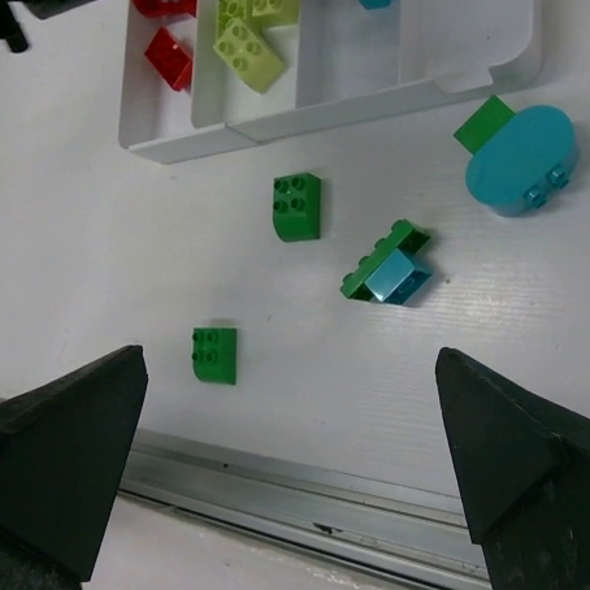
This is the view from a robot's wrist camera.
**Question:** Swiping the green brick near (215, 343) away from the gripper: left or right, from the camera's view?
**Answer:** left

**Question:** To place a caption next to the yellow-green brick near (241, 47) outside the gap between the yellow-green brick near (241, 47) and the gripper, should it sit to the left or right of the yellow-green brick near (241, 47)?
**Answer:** left

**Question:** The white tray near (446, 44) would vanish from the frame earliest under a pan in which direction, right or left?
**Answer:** left

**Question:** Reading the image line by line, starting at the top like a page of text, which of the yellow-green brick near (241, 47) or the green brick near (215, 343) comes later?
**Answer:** the green brick

